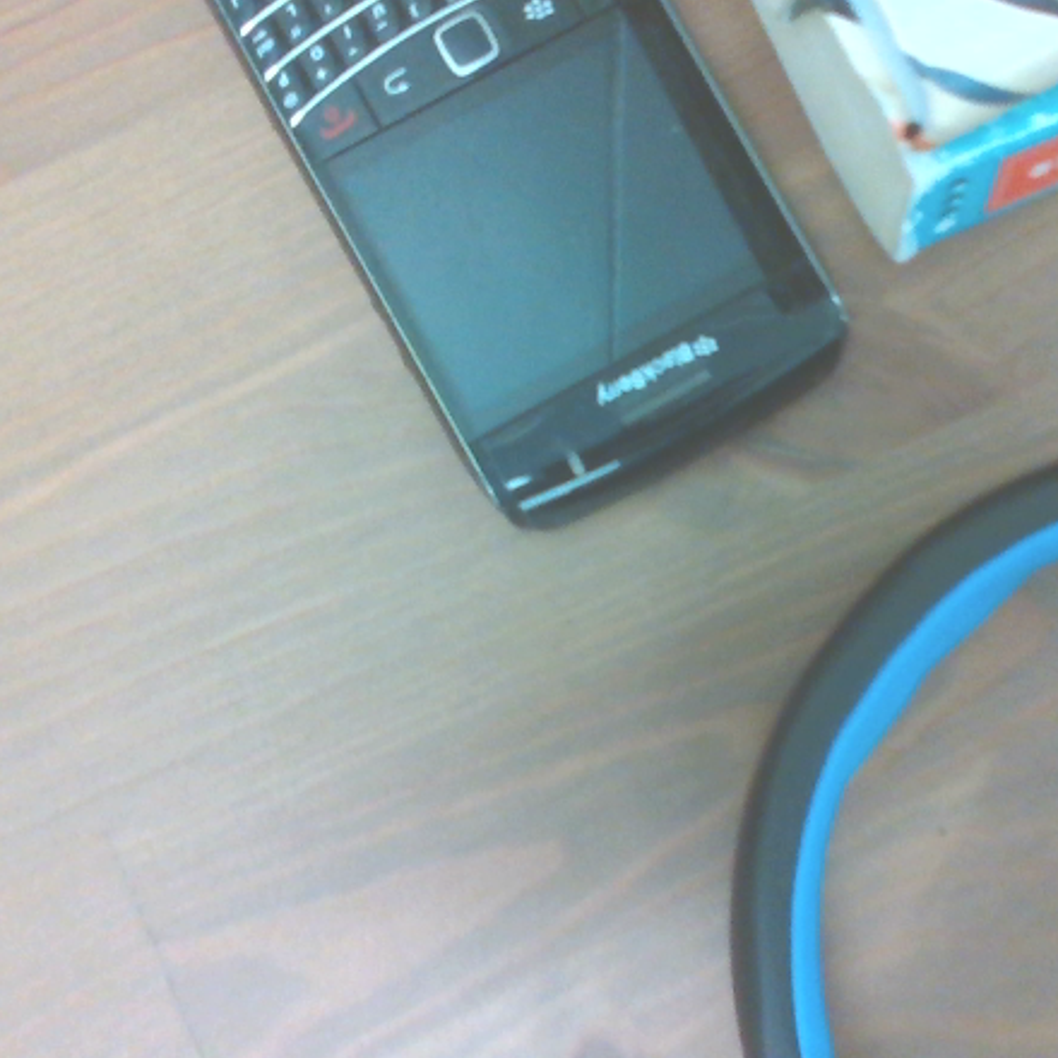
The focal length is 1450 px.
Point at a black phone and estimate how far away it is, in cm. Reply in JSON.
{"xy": [544, 220], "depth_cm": 20.7}
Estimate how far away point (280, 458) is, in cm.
21.6
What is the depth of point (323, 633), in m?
0.213
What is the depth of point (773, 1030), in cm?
18.0
